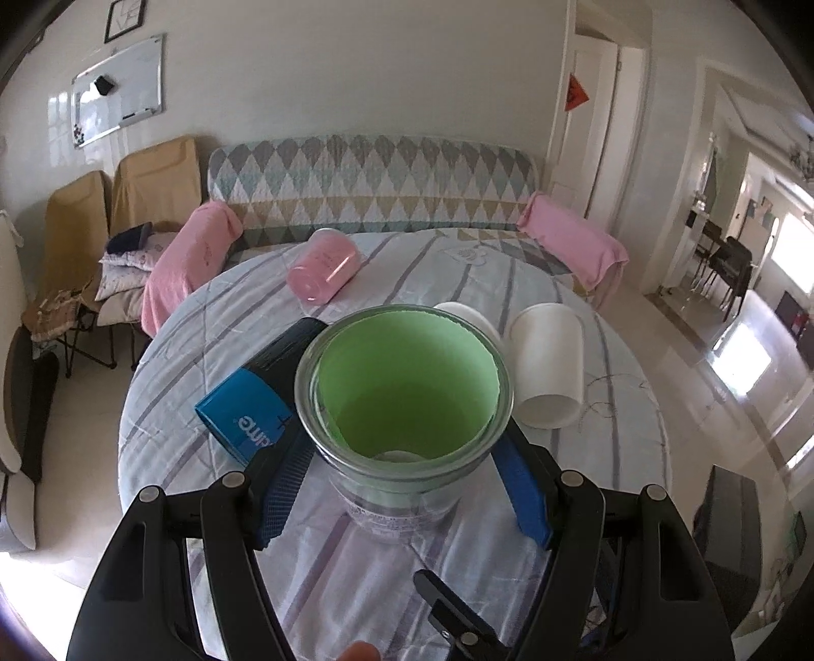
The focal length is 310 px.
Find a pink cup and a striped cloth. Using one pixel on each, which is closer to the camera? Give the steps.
Pink cup: at (329, 260), depth ≈ 31.5 cm
Striped cloth: at (340, 586), depth ≈ 13.4 cm
Compare the depths: 13.4 < 31.5
Answer: striped cloth
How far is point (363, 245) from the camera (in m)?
0.440
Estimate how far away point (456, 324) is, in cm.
11.3
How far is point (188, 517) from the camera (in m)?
0.060
